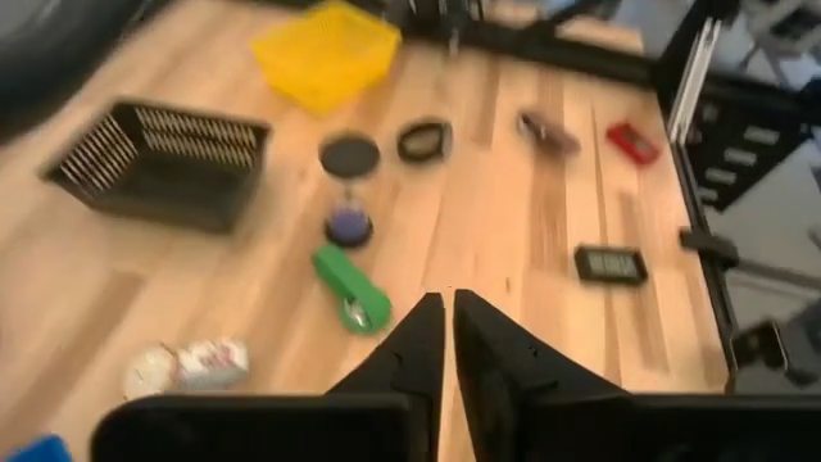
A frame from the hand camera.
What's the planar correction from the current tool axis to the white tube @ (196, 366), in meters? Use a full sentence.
The alignment correction needed for the white tube @ (196, 366) in the tool frame is 0.153m to the left and 0.119m down.
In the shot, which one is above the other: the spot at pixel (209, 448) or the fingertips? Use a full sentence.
The fingertips appear above the spot at pixel (209, 448) in the shot.
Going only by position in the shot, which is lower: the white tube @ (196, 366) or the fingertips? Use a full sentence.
The white tube @ (196, 366) is lower in the shot.
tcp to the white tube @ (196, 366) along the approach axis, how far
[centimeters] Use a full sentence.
Along the gripper's pointing direction, the white tube @ (196, 366) lies ahead of the fingertips by 12.9cm.
